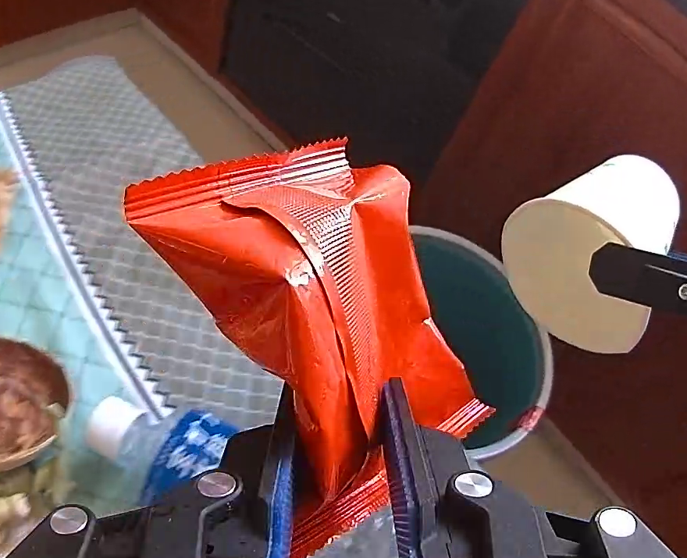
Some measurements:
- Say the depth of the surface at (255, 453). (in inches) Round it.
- 3 in.
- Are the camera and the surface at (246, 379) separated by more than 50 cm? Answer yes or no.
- No.
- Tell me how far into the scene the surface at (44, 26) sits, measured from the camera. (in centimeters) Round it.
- 101 cm.
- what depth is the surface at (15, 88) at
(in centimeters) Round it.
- 37 cm.
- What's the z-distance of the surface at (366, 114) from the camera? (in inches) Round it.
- 31 in.
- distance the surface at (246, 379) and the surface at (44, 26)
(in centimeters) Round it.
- 130 cm.
